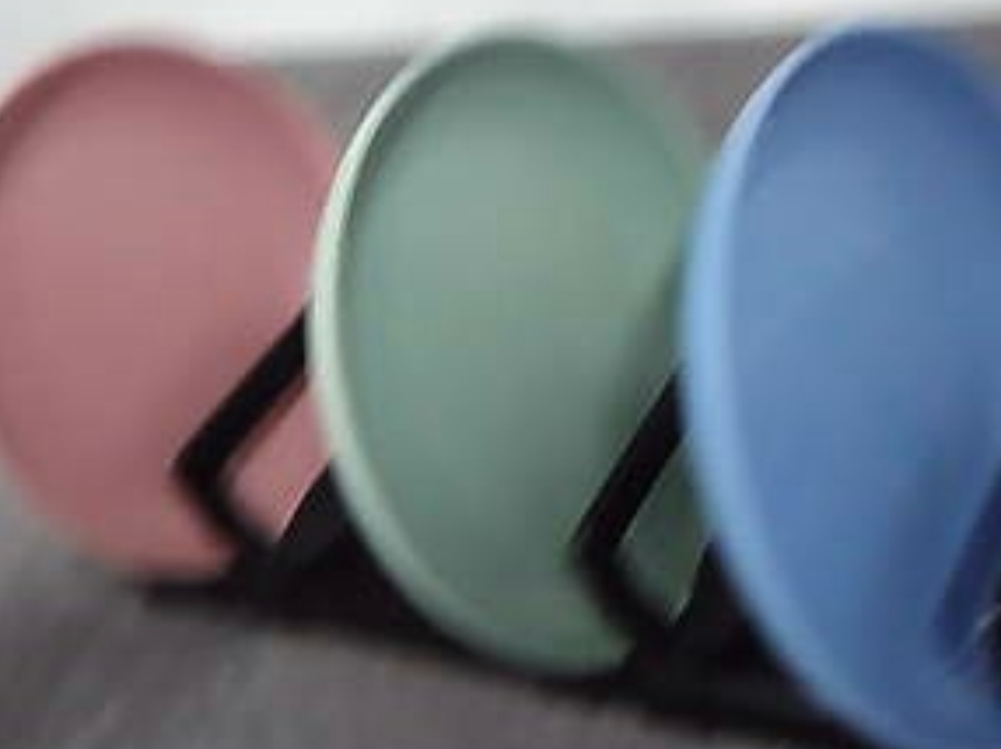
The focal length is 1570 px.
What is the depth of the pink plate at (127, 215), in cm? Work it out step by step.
True size ≈ 17.8 cm
Edge pixels: (45, 516), (180, 52)
Apparent size = √((180 - 45)² + (516 - 52)²) = 483 px
Depth = focal length · true size / apparent size = 1570 · 17.8 / 483 = 57.9 cm
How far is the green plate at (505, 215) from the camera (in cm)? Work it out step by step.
True size ≈ 18.0 cm
Edge pixels: (447, 628), (535, 40)
Apparent size = √((535 - 447)² + (628 - 40)²) = 595 px
Depth = focal length · true size / apparent size = 1570 · 18.0 / 595 = 47.5 cm
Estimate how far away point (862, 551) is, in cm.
41.9
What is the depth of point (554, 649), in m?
0.470
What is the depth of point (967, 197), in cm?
45.8
